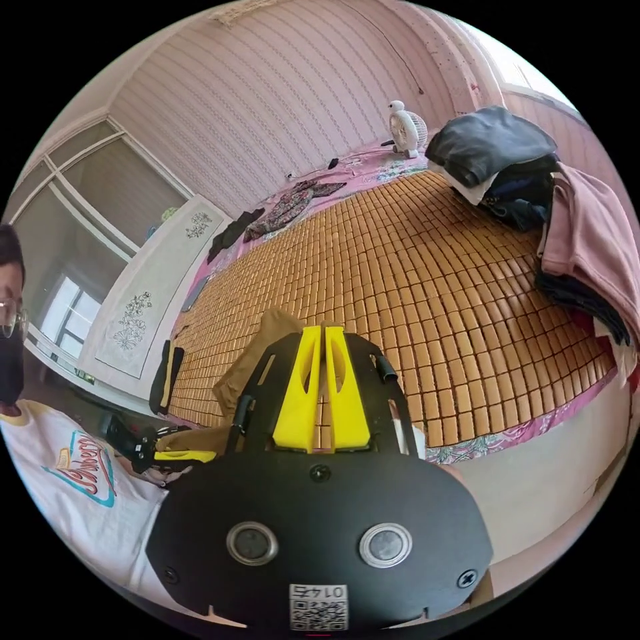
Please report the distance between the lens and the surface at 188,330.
~85.5cm
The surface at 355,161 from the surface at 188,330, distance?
~143.2cm
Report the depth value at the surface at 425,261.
~34.1cm
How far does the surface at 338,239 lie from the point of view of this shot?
~53.5cm
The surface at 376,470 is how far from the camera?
~4.4cm
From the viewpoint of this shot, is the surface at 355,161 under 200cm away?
yep
